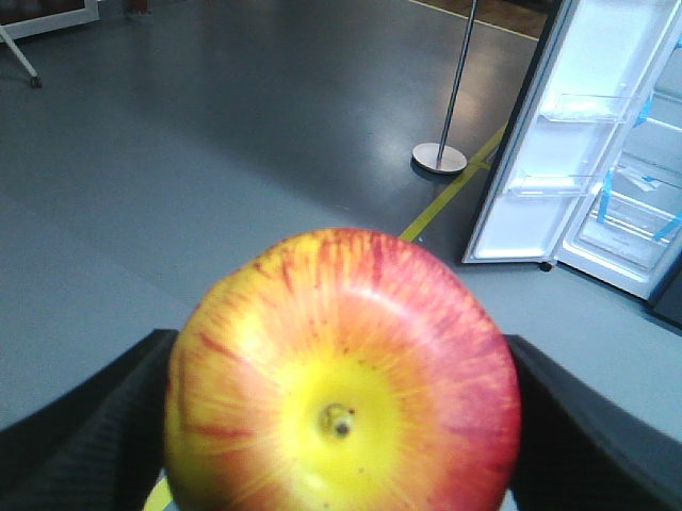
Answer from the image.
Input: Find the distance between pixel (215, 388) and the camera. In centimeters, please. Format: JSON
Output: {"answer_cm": 9.3}
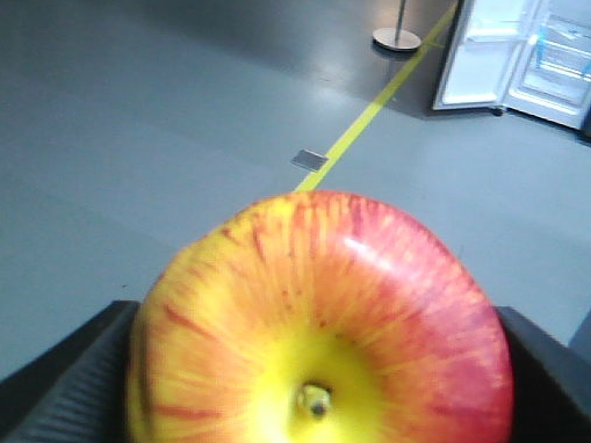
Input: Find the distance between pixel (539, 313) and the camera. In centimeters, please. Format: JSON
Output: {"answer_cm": 170.9}
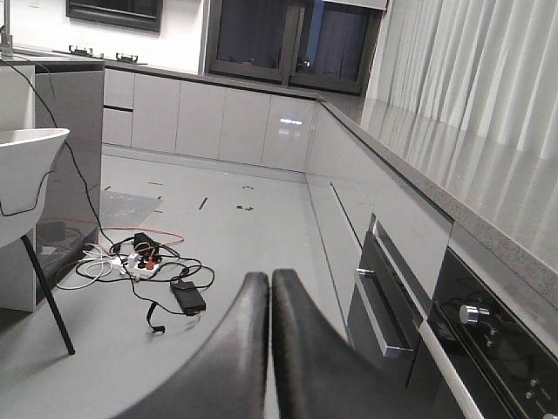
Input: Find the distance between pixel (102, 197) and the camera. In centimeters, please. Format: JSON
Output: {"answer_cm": 285.4}
